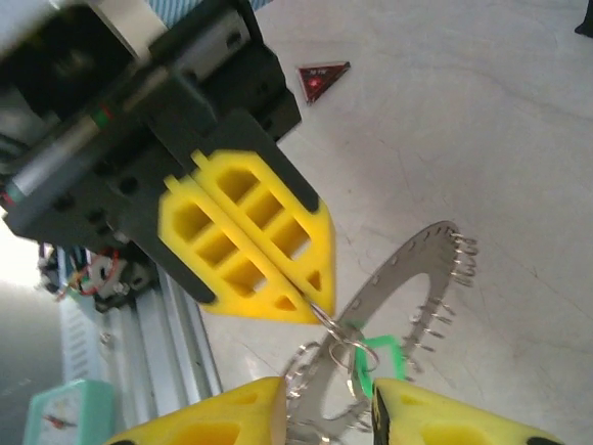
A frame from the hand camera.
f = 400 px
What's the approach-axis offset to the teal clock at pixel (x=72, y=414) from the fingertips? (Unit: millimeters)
Approximately 162 millimeters.
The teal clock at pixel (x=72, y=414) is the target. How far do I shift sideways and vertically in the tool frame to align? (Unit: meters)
Shift 0.207 meters left and 0.194 meters down.
